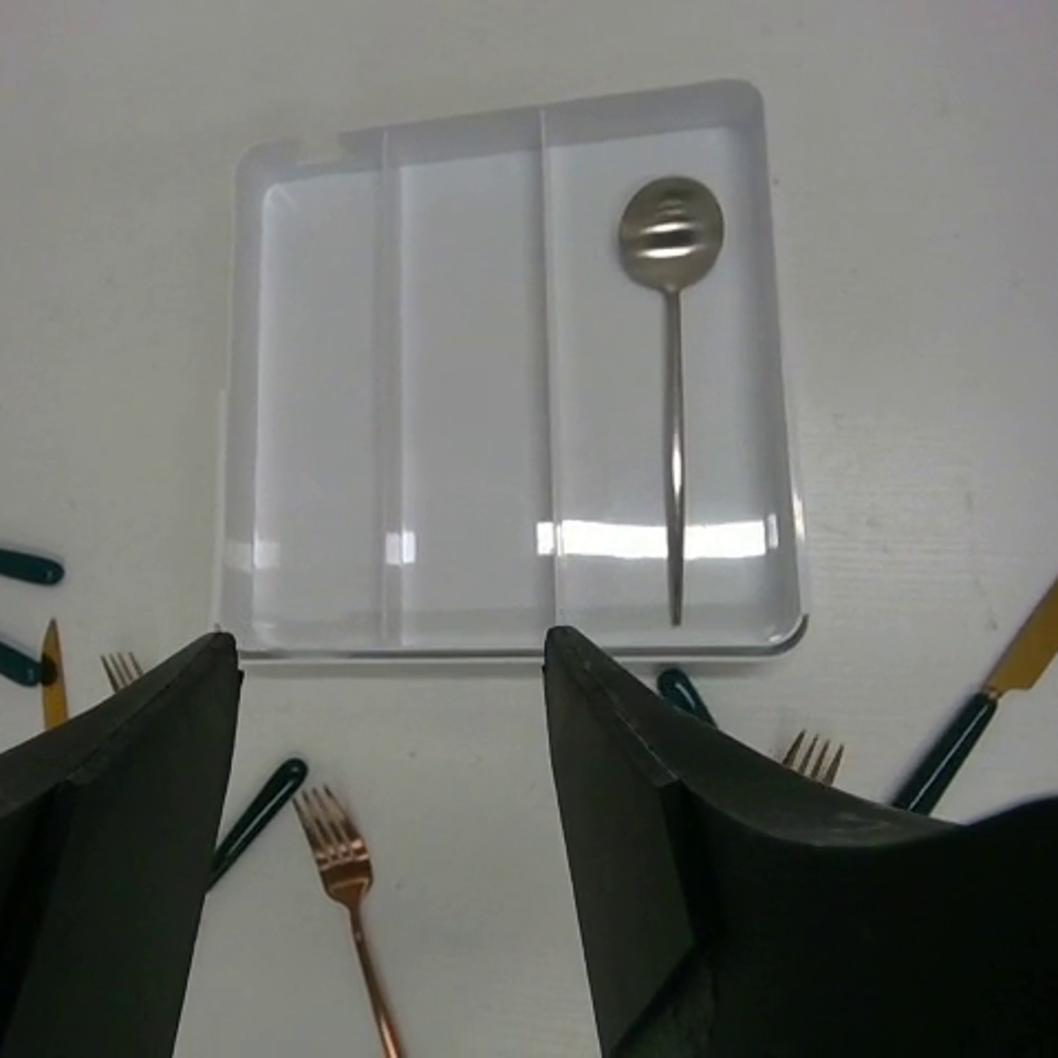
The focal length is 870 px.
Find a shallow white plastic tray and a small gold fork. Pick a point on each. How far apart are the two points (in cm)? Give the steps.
Shallow white plastic tray: at (444, 402), depth ≈ 44.2 cm
Small gold fork: at (340, 849), depth ≈ 42.5 cm
Offset in the image plane ≈ 22.7 cm
Depth offset = 44.2 - 42.5 = 1.7 cm
Straight-line distance = sqrt(offset in the image plane^2 + depth offset^2) = sqrt(22.7^2 + 1.7^2) = 22.8 cm
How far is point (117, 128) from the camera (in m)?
0.511
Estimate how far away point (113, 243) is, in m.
0.501
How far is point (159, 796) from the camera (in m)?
0.104
